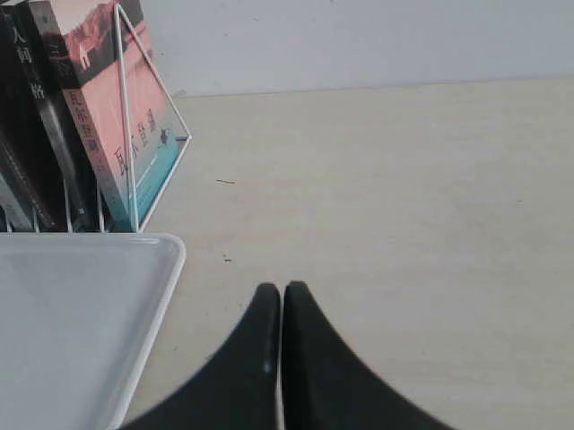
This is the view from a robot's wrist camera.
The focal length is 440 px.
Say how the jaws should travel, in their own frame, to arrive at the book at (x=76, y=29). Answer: Left 15.2 centimeters, up 7.2 centimeters, forward 25.3 centimeters.
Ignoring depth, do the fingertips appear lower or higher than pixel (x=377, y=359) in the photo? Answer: Higher.
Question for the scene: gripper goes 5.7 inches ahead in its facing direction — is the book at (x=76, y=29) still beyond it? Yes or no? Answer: Yes.
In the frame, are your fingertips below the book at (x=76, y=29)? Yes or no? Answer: Yes.
